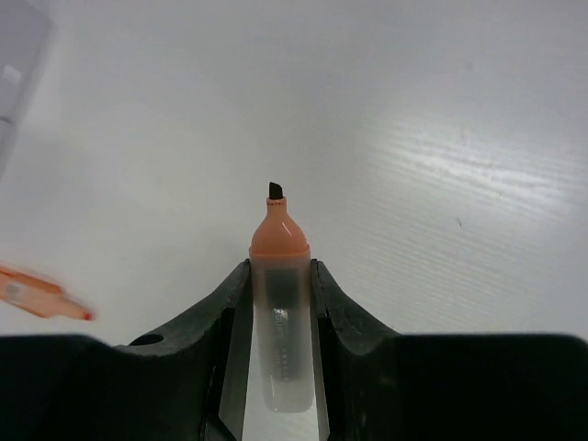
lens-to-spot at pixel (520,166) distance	23.7cm
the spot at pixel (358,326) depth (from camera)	8.3cm
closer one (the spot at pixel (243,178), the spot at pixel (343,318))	The spot at pixel (343,318)
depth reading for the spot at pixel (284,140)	26.4cm
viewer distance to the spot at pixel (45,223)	30.1cm
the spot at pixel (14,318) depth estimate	30.6cm
